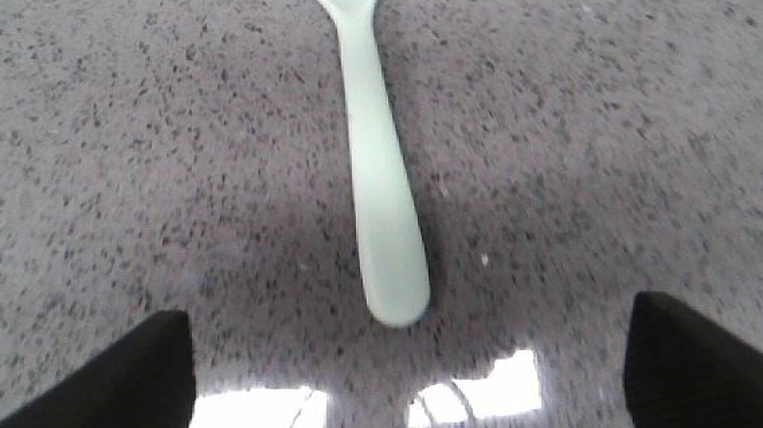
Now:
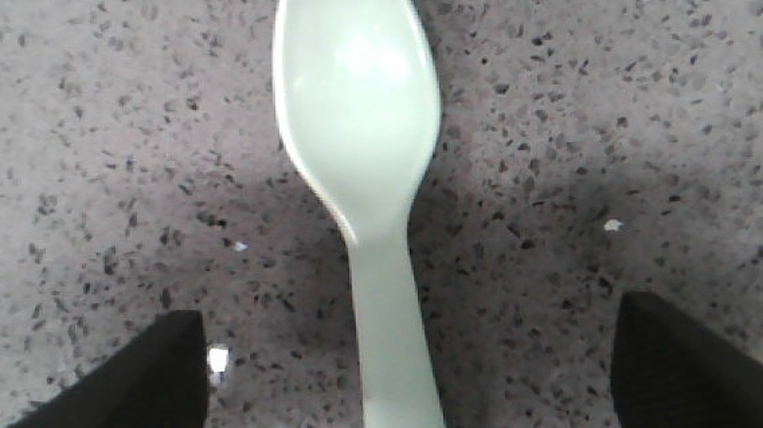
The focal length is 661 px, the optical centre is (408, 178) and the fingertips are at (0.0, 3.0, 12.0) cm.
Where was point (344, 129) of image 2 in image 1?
out of view
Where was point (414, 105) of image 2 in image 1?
out of view
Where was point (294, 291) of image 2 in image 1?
[304, 70]
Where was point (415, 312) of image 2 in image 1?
[379, 69]
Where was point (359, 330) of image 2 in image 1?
[345, 84]
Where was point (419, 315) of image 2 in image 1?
[381, 74]
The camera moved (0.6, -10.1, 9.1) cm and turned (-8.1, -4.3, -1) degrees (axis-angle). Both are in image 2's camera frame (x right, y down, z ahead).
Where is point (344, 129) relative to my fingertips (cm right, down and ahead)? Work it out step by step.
Same point in image 1: out of view, so can't triangulate
Estimated depth ≈ 13.7 cm
Right of the camera = (x − centre x) × depth ÷ focal length = (344 − 408) × 13.7 ÷ 661 = -1.3 cm
Down from the camera = (y − centre y) × depth ÷ focal length = (129 − 178) × 13.7 ÷ 661 = -1.0 cm
Offset = (right, down, depth) − fingertips = (-1.3, -1.0, 13.7) − (0.0, 3.0, 12.0) = (-1.3, -4.0, 1.7) cm
Between the fingers? no
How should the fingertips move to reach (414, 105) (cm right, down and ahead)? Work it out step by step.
Same point in image 1: out of view, so can't triangulate
Estimated depth ≈ 13.7 cm
Right of the camera = (x − centre x) × depth ÷ focal length = (414 − 408) × 13.7 ÷ 661 = 0.1 cm
Down from the camera = (y − centre y) × depth ÷ focal length = (105 − 178) × 13.7 ÷ 661 = -1.5 cm
Offset = (right, down, depth) − fingertips = (0.1, -1.5, 13.7) − (0.0, 3.0, 12.0) = (0.1, -4.5, 1.7) cm
Between the fingers? no
